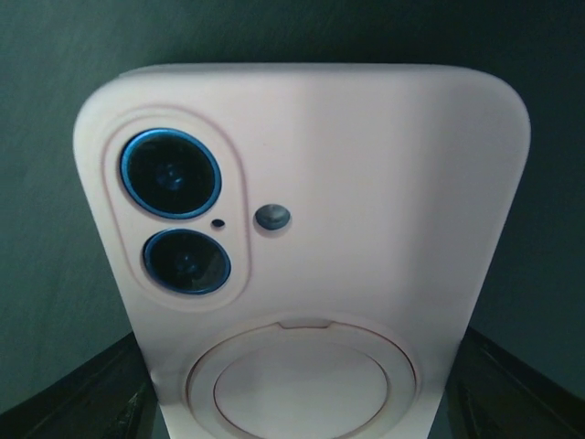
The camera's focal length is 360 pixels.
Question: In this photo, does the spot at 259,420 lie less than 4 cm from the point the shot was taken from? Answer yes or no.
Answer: no

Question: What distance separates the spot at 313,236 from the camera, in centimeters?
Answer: 6.1 cm.

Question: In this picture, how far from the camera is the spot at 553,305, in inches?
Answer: Its depth is about 4.0 in.

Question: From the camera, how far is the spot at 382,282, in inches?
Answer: 2.6 in or so.

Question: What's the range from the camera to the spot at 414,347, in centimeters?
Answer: It's roughly 7.5 cm from the lens.

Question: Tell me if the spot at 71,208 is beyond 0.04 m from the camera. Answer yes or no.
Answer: yes

